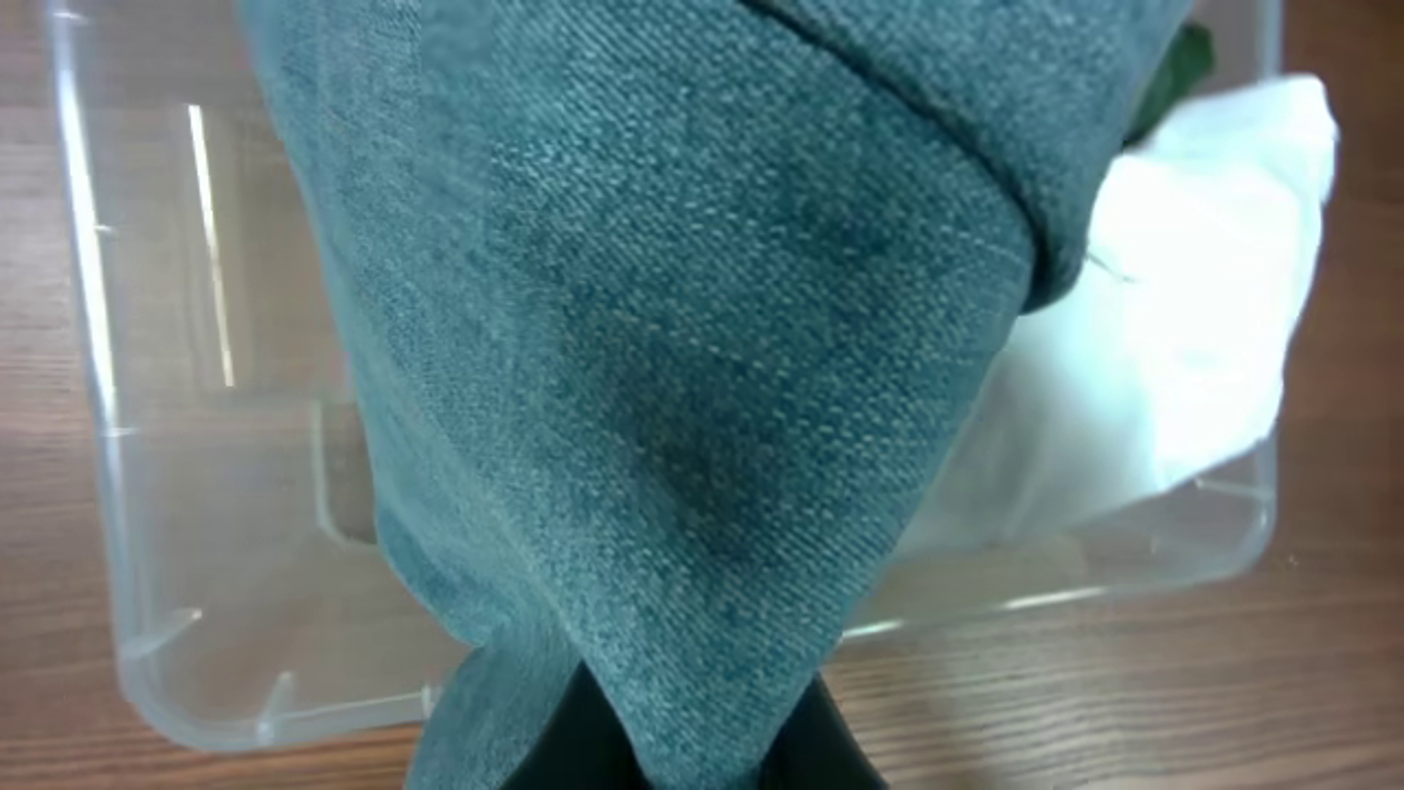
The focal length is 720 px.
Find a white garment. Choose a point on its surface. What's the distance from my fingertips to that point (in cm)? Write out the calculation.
Where the fingertips would meet: pixel (696, 649), depth ≈ 9.5 cm
White garment: pixel (1185, 330), depth ≈ 25.7 cm
Forward = object depth - fingertip depth = 25.7 - 9.5 = 16.2 cm
Right of the fingertips ≈ 17.6 cm
Down from the fingertips ≈ -5.8 cm
Distance = sqrt(forward^2 + right^2 + down^2) = sqrt(16.2^2 + 17.6^2 + (-5.8)^2) = 24.6 cm
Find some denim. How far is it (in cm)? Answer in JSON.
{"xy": [683, 330], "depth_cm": 6.4}
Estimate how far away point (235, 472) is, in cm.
30.4
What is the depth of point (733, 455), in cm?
6.4
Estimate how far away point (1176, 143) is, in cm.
25.5
